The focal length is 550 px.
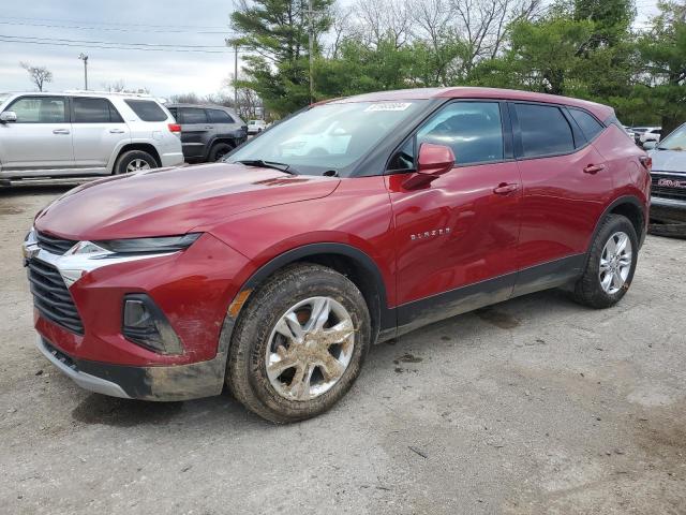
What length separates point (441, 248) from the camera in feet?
10.2

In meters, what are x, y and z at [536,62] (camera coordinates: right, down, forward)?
(6.51, -6.54, 18.36)

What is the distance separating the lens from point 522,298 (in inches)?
187

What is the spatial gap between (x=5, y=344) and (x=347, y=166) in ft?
8.42

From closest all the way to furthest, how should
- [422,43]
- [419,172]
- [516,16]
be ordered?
[419,172], [422,43], [516,16]

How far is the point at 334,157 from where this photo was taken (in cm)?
312

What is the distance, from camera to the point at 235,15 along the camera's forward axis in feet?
103

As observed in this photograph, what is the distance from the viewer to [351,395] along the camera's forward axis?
3020 mm

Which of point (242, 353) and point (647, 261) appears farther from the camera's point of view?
point (647, 261)

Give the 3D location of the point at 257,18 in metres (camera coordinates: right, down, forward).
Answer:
(-4.84, -13.53, 30.98)

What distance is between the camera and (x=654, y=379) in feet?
10.8

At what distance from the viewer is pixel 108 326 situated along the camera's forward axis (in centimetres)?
231

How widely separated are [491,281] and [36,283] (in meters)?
2.59

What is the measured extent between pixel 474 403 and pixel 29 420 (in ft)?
7.48

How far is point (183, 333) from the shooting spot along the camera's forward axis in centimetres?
232

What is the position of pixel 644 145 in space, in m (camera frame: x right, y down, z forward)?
(4.82, -1.79, 8.73)

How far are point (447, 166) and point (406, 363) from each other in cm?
127

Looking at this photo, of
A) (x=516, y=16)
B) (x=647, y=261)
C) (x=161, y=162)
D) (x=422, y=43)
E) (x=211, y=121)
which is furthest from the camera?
(x=516, y=16)

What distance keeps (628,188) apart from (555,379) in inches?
76.3

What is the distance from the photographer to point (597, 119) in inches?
171

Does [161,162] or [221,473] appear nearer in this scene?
[221,473]

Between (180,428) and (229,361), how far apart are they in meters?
0.50

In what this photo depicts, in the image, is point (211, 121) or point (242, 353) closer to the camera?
point (242, 353)
